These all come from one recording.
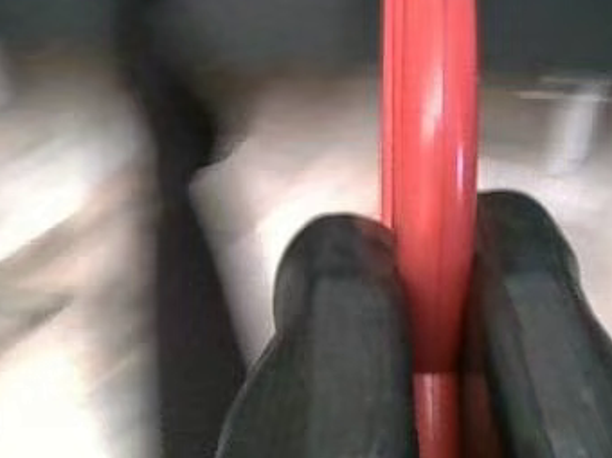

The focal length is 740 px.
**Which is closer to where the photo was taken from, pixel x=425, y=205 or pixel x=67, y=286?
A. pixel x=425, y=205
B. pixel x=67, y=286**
A

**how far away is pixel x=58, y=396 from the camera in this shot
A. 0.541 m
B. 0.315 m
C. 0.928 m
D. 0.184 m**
C

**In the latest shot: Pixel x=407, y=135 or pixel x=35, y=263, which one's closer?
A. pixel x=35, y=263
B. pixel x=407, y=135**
B

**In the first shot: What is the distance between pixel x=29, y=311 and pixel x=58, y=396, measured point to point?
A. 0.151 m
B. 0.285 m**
A

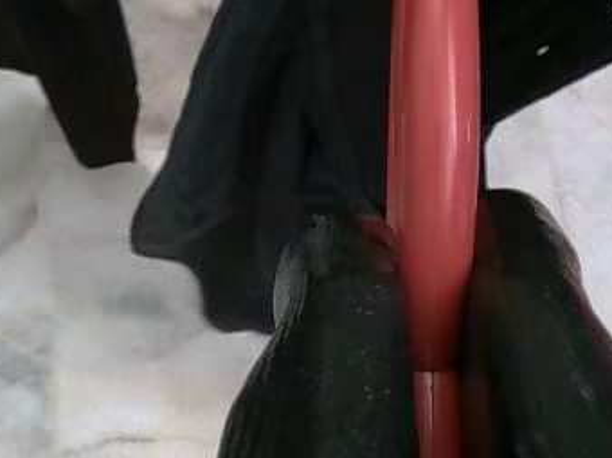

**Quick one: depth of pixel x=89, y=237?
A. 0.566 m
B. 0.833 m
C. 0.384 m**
B

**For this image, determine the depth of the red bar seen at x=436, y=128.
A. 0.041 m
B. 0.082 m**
B

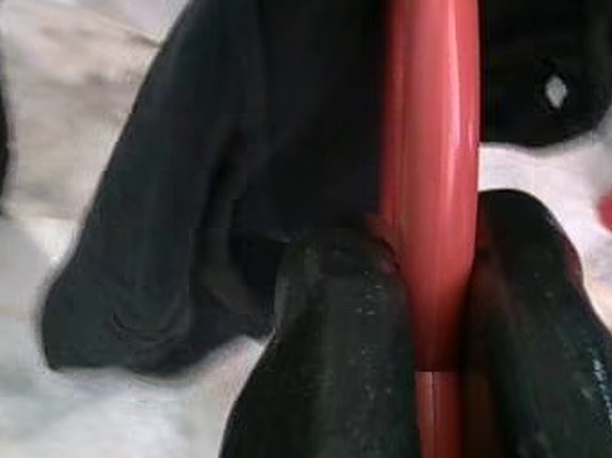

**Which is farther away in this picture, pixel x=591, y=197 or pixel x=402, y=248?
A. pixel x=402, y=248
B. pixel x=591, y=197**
B

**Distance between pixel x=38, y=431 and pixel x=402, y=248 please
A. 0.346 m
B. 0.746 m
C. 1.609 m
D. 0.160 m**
B

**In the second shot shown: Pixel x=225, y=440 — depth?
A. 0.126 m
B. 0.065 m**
B

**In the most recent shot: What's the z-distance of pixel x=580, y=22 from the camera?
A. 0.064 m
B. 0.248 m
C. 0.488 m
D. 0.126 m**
D

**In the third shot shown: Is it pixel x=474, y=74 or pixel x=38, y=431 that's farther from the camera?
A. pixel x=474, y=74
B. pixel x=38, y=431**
B

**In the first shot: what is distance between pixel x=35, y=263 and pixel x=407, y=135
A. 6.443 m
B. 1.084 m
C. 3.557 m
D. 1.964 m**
B

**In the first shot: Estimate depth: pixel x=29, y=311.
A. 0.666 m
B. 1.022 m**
B

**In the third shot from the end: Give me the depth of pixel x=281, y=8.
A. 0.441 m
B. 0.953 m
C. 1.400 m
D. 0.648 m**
B

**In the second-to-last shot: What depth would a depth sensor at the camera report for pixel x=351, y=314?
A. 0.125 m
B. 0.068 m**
B

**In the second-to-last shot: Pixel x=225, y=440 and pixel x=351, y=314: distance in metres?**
0.016 m

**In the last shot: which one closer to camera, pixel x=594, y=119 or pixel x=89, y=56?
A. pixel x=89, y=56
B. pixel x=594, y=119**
B

